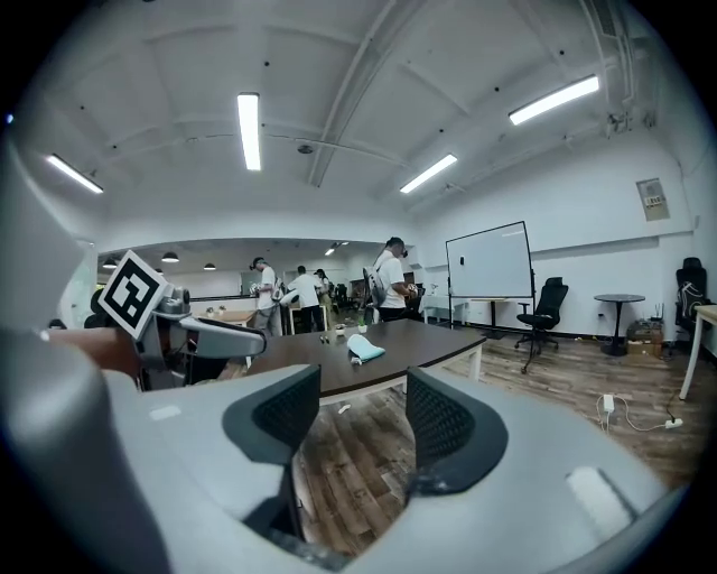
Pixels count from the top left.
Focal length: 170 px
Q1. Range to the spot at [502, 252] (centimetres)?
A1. 172.4

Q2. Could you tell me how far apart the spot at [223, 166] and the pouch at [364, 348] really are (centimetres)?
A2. 402.7

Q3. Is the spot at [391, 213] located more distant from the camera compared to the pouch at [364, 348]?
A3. yep

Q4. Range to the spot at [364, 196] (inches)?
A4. 151.9

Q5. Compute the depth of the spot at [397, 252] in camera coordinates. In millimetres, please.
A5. 1991

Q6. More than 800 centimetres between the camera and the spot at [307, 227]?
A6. nope

